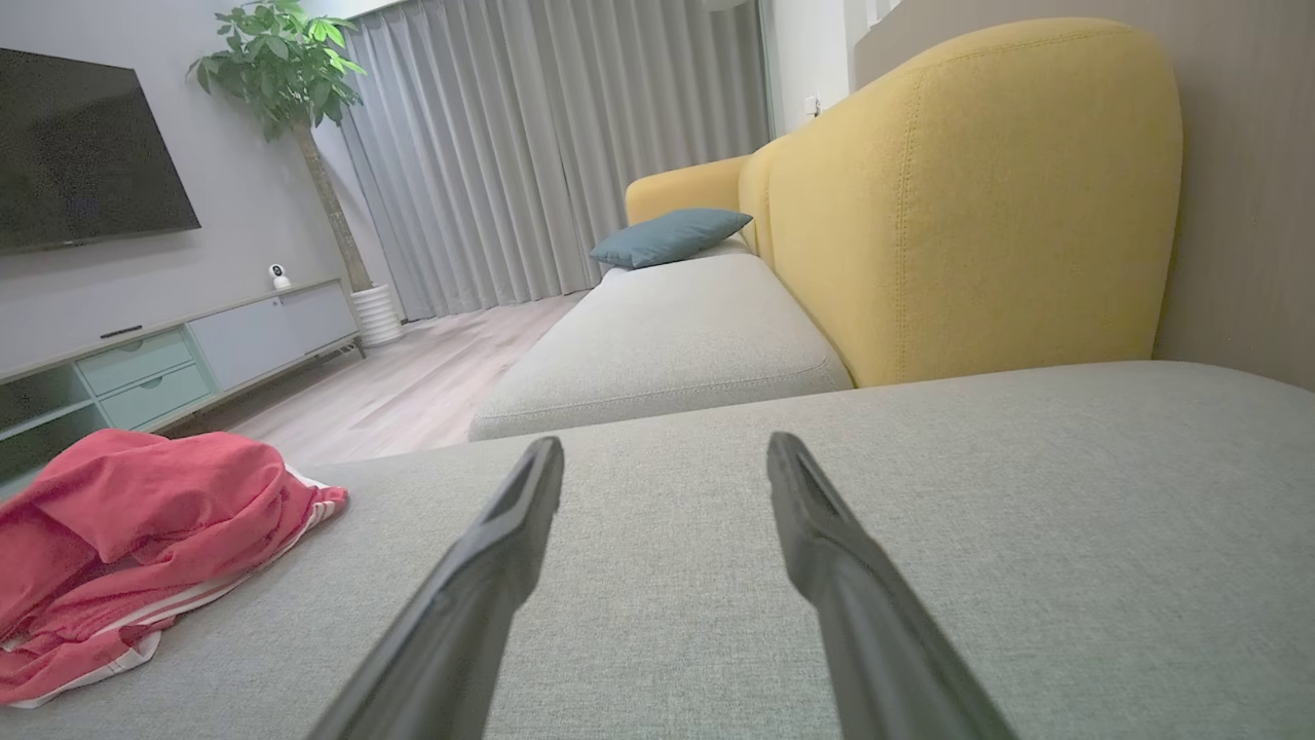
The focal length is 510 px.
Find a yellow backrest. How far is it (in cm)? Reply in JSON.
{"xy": [974, 188], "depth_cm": 49.8}
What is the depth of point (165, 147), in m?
2.251
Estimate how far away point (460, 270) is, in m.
3.912
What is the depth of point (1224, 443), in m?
0.299
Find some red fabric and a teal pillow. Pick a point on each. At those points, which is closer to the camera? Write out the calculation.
Red fabric: at (152, 515), depth ≈ 32.0 cm
Teal pillow: at (664, 239), depth ≈ 171.3 cm
Depths: 32.0 < 171.3
Closer to the camera: red fabric
